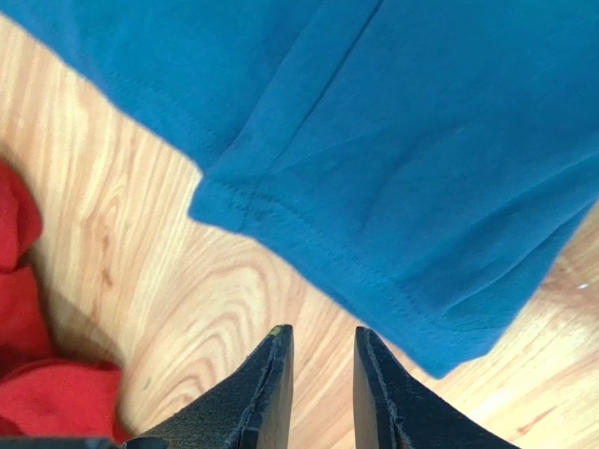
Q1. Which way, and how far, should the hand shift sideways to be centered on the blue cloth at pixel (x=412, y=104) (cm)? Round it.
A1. 3 cm right

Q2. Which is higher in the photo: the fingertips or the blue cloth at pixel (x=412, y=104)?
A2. The blue cloth at pixel (x=412, y=104)

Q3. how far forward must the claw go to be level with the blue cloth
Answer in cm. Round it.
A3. Around 8 cm

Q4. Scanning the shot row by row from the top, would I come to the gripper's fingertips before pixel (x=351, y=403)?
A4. Yes

